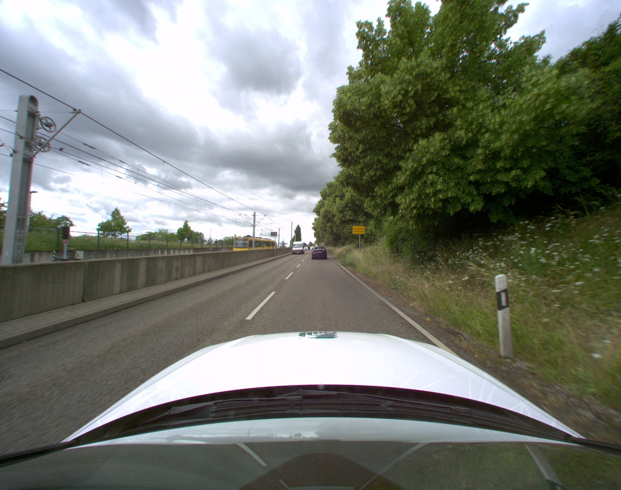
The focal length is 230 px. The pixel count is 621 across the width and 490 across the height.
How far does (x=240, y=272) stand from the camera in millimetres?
13963

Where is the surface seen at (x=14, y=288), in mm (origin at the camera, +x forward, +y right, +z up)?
(4519, -5835, -870)

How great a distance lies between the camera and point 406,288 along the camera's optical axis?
7.13 meters

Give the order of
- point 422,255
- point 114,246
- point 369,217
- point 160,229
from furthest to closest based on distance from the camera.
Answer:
point 160,229 → point 369,217 → point 114,246 → point 422,255

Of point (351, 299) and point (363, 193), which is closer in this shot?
point (351, 299)

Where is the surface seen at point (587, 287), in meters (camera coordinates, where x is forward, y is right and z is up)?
(4.10, 4.82, -0.77)

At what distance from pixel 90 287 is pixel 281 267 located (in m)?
11.7

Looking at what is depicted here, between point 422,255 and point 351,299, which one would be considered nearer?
point 351,299

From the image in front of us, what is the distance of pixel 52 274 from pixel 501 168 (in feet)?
36.1

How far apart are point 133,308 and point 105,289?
1392 mm

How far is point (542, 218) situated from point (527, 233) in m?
2.08

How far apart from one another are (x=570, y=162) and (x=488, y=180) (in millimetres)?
2370

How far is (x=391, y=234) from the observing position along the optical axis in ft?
50.2

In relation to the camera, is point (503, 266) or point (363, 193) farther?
point (363, 193)

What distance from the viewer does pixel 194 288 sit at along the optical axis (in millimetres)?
8600

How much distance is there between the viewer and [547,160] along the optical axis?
18.9ft

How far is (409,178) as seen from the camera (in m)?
7.19

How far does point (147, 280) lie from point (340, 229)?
1978cm

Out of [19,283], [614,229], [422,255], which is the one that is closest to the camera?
[19,283]

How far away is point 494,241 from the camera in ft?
26.1

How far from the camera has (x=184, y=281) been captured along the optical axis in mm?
9258

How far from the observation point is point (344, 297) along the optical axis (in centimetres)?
680

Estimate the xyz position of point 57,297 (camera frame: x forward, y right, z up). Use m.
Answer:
(5.25, -5.82, -1.22)
